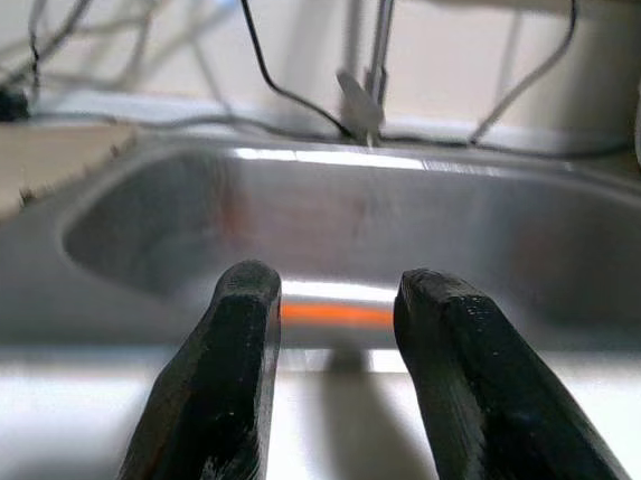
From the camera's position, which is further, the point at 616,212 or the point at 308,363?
the point at 616,212

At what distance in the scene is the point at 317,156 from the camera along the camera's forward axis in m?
0.504

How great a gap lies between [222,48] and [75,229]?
0.385 meters

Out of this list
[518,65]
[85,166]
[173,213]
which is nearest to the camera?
[85,166]

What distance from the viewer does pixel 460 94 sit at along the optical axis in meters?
0.597

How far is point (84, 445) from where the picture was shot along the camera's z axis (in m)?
0.090

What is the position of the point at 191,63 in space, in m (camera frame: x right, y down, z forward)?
(-0.159, -0.217, 0.546)

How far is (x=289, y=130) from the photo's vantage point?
0.571 meters

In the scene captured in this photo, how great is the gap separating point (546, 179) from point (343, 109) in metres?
0.255

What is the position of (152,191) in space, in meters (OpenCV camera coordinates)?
(-0.152, -0.043, 0.398)

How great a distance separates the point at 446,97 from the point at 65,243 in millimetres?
519

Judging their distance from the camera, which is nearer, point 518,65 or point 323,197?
point 323,197

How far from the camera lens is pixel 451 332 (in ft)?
0.244

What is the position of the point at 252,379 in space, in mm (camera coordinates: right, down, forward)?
(-10, 20, 63)

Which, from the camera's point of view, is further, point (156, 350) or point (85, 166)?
point (85, 166)

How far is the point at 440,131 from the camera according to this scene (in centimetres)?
60.6

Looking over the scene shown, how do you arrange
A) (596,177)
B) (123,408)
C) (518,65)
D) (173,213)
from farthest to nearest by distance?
(518,65) > (596,177) > (173,213) > (123,408)

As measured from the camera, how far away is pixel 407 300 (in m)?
0.105

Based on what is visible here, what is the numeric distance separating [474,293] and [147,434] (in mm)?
60

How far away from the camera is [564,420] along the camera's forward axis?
0.196 feet

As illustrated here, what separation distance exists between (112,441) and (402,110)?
1.866 ft

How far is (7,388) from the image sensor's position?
4.03 inches

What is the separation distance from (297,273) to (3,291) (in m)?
0.399
